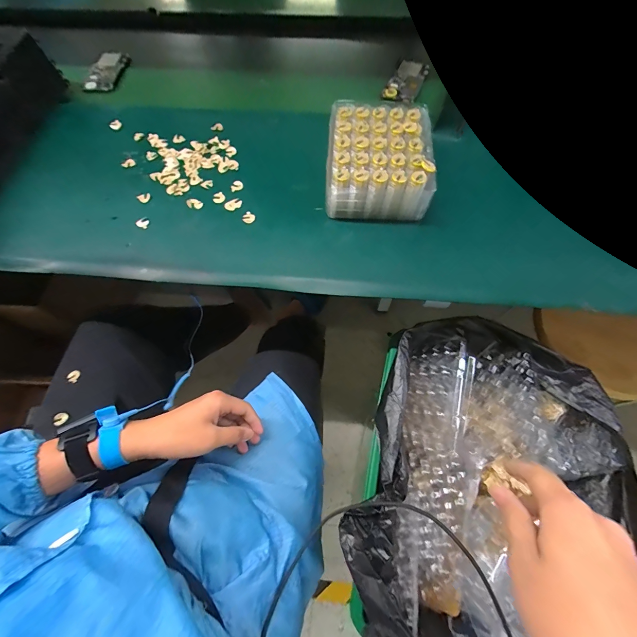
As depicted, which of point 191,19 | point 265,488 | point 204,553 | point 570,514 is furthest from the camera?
point 191,19

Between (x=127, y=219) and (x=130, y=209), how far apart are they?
0.019 m

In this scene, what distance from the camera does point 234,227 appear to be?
46.1cm

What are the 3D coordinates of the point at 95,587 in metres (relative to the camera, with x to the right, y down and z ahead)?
(-0.150, 0.181, 0.205)

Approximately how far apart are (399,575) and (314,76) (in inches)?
39.69

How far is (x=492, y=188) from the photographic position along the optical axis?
49.4cm

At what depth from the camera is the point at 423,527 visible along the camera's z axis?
1.377 ft

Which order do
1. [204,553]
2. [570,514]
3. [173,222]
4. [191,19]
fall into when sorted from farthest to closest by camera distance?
[191,19] > [173,222] > [204,553] > [570,514]

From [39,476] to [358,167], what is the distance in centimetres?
51.2

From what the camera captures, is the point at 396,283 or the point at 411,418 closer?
the point at 396,283

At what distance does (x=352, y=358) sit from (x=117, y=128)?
882 millimetres

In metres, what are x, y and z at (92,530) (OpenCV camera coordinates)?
(-0.198, 0.186, 0.267)

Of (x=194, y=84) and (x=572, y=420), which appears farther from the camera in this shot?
(x=194, y=84)

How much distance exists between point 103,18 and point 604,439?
124.9cm

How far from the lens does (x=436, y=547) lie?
0.401 meters

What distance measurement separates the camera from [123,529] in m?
0.276

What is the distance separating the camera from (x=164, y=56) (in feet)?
2.105

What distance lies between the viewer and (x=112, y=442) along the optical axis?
33.7 centimetres

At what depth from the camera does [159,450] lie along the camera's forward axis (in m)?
0.347

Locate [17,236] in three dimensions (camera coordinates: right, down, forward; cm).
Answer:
(-46.4, -12.7, 47.0)

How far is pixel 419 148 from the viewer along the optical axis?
1.408 feet

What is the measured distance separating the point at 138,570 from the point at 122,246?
1.338 ft

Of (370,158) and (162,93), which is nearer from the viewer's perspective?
(370,158)
